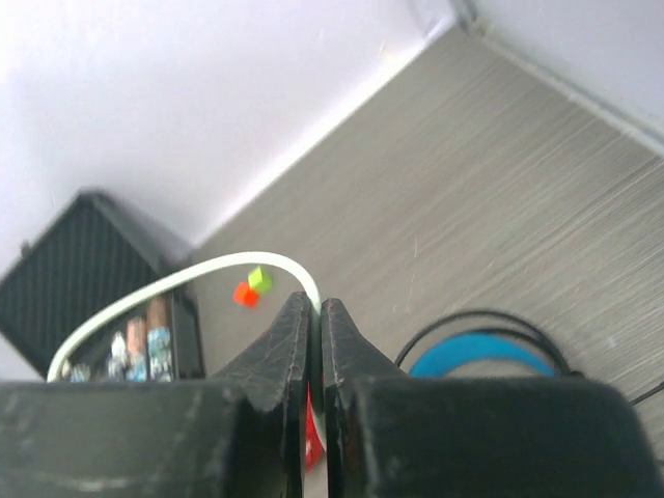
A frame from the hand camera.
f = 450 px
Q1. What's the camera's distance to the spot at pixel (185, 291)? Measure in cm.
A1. Maybe 76.4 cm.

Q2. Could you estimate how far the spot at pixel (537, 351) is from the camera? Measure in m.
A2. Around 0.379 m.

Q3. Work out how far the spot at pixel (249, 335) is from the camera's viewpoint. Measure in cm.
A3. Maybe 65.2 cm.

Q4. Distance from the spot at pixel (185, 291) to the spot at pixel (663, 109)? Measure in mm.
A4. The distance is about 688 mm.

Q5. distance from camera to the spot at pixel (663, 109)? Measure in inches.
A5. 16.5 in.

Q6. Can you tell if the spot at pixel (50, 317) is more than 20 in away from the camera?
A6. yes

